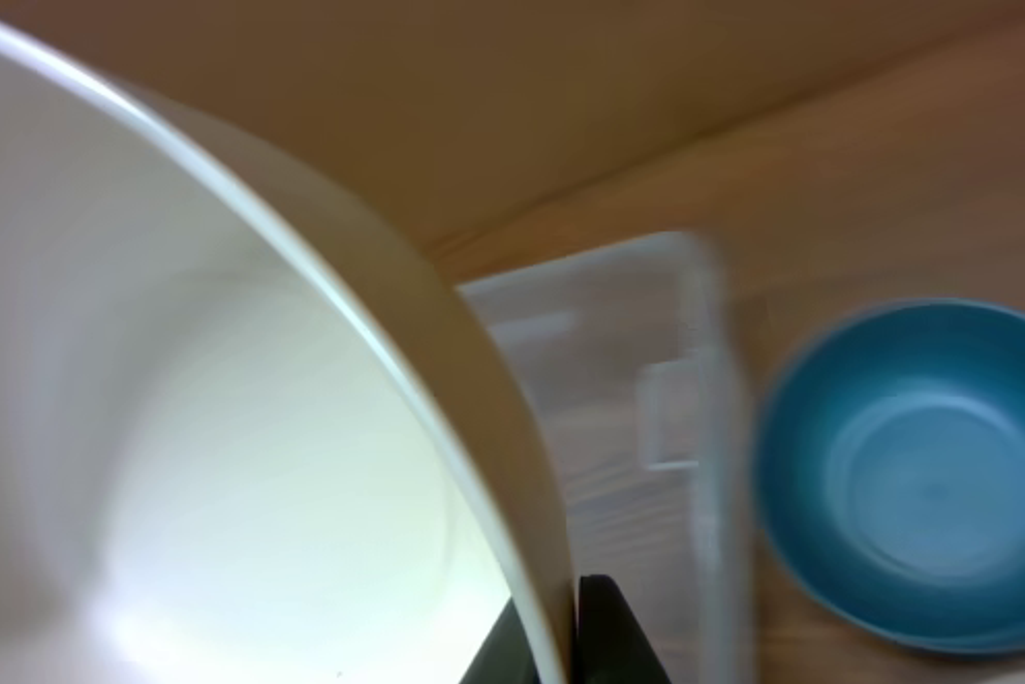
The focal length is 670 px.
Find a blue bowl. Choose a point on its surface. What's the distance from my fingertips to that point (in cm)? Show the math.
Where the fingertips would meet: at (558, 615), depth: about 9.5 cm
Blue bowl: at (949, 457), depth: about 35.8 cm
Ahead = object depth - fingertip depth = 35.8 - 9.5 = 26.3 cm
Right of the fingertips: about 21.0 cm
Down from the fingertips: about 1.3 cm
Distance = sqrt(ahead^2 + right^2 + down^2) = sqrt(26.3^2 + 21.0^2 + 1.3^2) = 33.7 cm
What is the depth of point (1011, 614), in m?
0.308
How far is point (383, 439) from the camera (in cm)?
13.3
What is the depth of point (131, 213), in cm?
12.2
